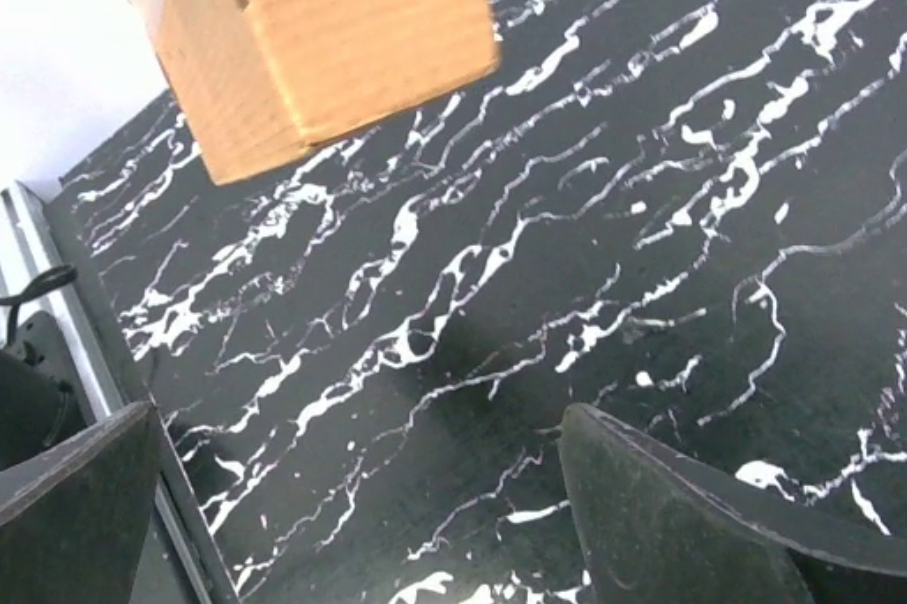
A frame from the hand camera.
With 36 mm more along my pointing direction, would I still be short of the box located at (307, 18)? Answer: yes
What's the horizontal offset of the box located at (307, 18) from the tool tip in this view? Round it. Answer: left: 1 cm
